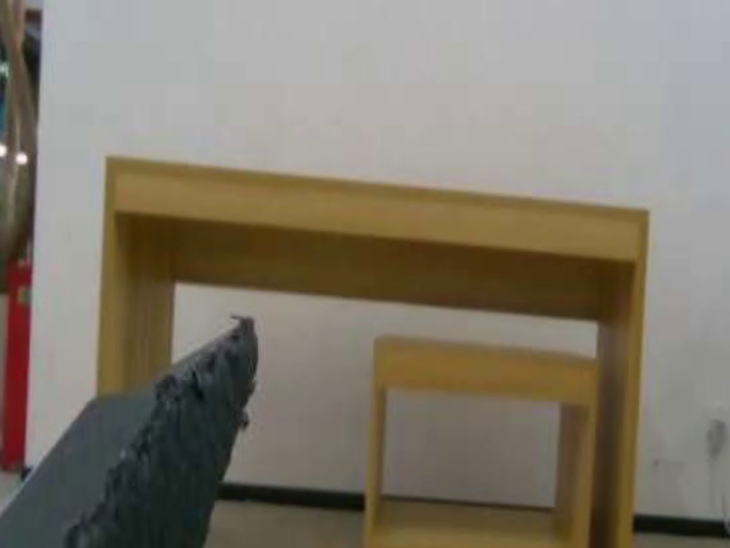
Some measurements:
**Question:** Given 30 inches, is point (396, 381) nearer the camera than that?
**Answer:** no

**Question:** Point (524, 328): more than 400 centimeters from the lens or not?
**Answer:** no

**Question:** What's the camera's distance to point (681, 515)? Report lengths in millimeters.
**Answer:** about 2033 millimeters

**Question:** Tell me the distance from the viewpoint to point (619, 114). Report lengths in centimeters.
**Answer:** about 211.3 centimeters

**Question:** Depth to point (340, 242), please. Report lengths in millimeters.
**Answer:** about 1869 millimeters

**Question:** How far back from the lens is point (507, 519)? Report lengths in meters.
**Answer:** about 1.760 meters

